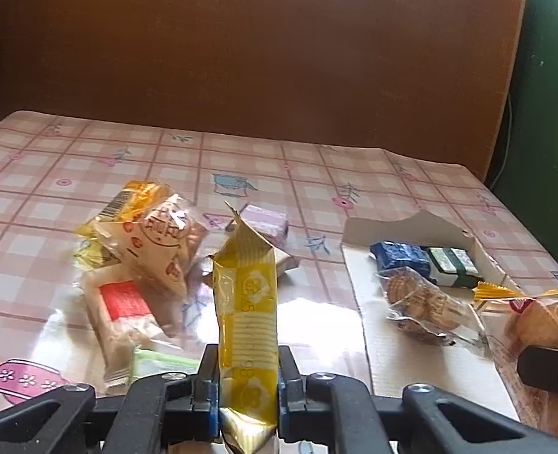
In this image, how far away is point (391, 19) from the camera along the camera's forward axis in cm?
106.4

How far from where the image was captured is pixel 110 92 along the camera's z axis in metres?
1.133

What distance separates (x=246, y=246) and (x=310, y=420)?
4.9 cm

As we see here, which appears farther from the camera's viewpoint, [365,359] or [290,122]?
[290,122]

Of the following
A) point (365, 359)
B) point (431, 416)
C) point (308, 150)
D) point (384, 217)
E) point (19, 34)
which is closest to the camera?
point (431, 416)

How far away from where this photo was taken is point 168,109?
1162mm

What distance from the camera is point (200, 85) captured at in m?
1.137

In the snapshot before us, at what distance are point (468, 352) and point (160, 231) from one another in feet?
0.941

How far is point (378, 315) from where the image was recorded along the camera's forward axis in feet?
1.300

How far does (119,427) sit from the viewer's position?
0.074 meters

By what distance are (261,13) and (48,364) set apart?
102.1cm

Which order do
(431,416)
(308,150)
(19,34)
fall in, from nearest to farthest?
1. (431,416)
2. (308,150)
3. (19,34)

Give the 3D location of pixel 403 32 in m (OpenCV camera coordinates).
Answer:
(0.335, -0.521, 1.079)

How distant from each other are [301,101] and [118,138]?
61.8 cm

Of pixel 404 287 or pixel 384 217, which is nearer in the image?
pixel 404 287

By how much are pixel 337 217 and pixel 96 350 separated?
33.5 cm

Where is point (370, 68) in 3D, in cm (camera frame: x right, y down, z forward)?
(24.6, -42.5, 112.3)

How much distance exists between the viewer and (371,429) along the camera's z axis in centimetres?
7.7

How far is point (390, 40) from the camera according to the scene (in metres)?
1.089

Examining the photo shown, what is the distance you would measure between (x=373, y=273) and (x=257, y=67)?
82.9 cm

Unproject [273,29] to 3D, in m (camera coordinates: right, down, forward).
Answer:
(-0.010, -0.513, 1.079)

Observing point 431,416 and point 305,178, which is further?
point 305,178

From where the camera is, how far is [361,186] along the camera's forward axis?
640 mm
